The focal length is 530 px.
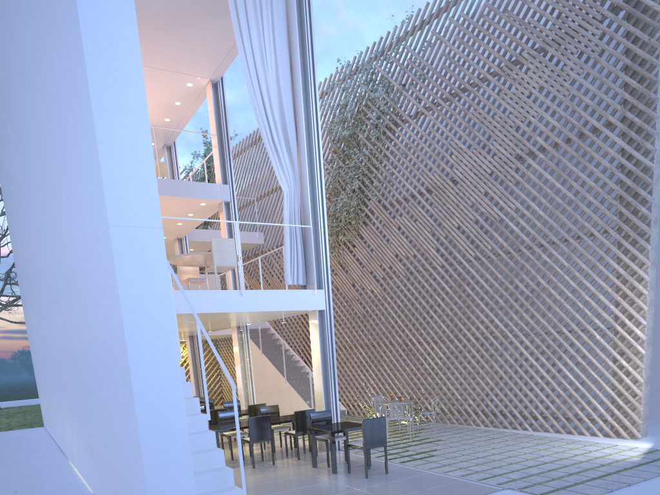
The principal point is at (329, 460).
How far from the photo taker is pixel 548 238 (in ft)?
19.1

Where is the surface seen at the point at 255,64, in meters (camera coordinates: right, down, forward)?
(-0.57, -3.03, 4.06)

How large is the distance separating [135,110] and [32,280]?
436cm

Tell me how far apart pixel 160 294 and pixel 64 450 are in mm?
4169

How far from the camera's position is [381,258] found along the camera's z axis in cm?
623

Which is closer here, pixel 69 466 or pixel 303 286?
pixel 303 286

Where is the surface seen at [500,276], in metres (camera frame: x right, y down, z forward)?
(1.62, -1.75, 5.05)

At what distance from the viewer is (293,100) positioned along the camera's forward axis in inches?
167

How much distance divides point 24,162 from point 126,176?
3.08 metres

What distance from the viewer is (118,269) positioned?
1931 millimetres

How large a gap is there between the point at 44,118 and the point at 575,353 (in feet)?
13.7

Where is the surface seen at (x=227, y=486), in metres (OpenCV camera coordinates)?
(-0.55, 0.14, 2.85)

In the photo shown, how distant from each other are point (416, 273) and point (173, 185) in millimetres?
2707

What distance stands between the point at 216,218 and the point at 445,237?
18.7 feet

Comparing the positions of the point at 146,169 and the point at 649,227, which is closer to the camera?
the point at 146,169

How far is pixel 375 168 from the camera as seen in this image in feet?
20.1

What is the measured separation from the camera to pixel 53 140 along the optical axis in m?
2.68

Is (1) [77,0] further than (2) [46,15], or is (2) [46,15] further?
(2) [46,15]

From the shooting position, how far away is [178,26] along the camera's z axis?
4.61 metres

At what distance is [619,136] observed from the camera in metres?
4.10

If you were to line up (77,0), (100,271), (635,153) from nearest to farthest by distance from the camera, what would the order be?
1. (77,0)
2. (100,271)
3. (635,153)

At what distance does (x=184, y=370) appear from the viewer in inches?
130

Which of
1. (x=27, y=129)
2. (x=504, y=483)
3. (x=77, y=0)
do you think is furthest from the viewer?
(x=27, y=129)
